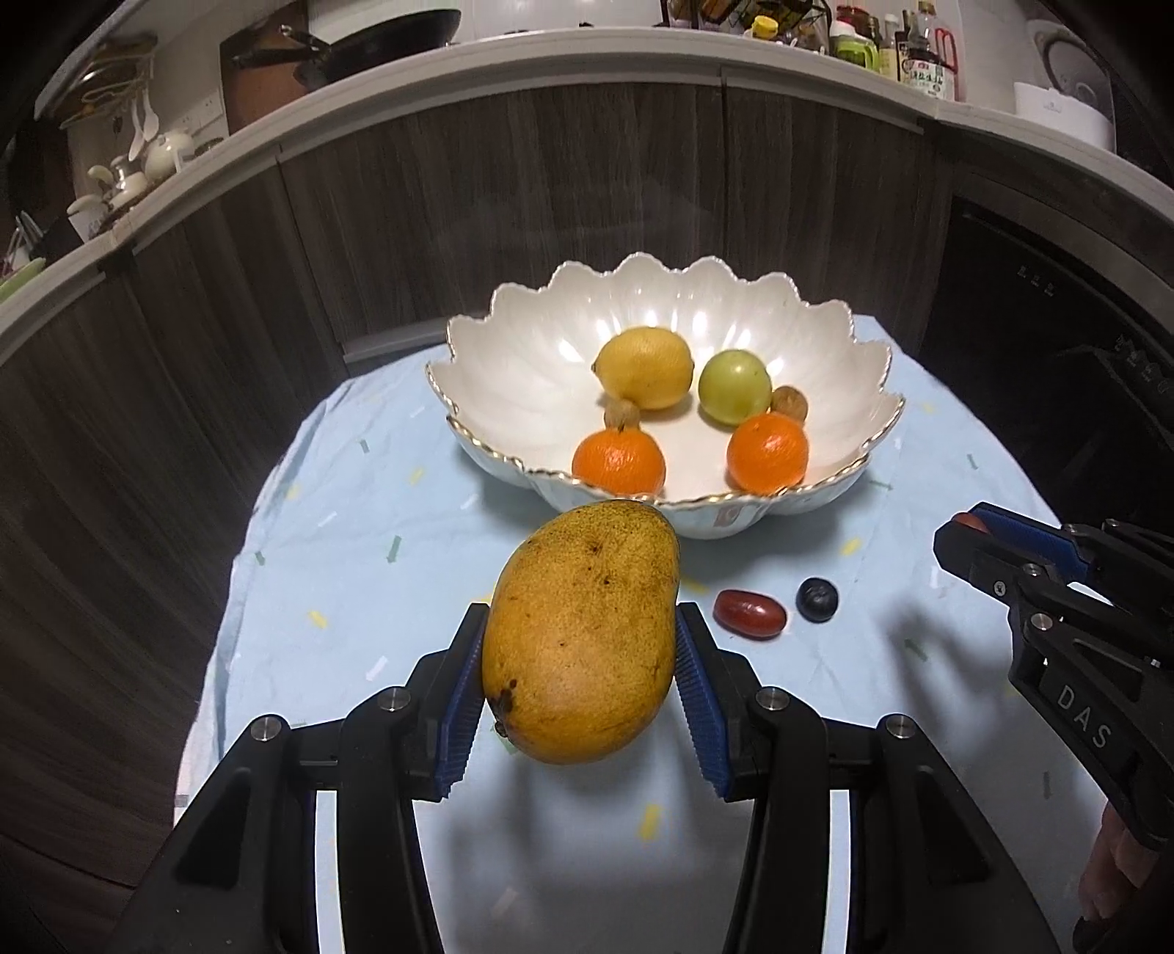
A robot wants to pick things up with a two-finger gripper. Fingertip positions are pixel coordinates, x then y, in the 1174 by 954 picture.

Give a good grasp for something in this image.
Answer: [[737, 654], [759, 585]]

